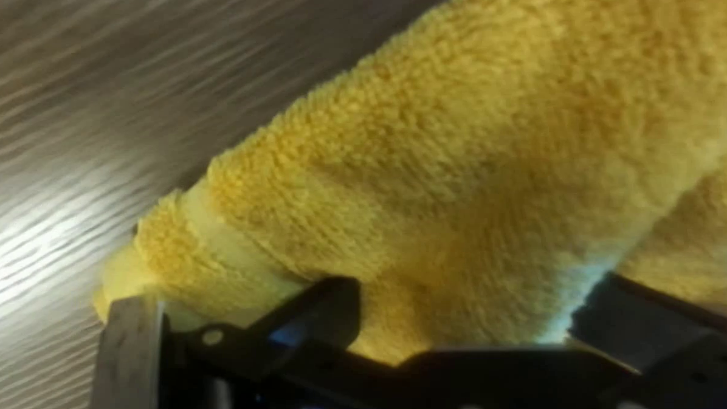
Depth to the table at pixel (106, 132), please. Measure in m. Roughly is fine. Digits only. 0.11
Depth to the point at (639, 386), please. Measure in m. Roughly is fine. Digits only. 0.07
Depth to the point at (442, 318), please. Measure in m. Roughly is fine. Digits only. 0.13
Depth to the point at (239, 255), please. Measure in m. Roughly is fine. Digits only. 0.13
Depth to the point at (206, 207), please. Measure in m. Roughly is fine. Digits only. 0.12
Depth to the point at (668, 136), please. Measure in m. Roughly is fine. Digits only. 0.11
